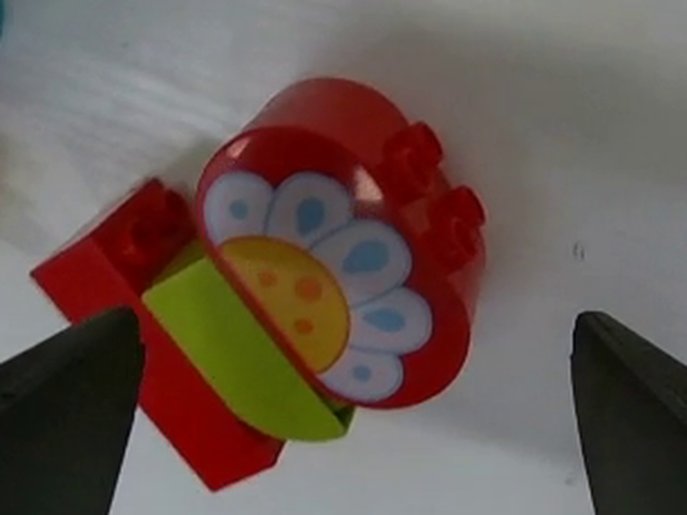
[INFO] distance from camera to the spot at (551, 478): 8.4 inches.
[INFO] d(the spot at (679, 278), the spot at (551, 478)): 2.4 inches.
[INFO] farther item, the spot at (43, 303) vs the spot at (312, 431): The spot at (43, 303).
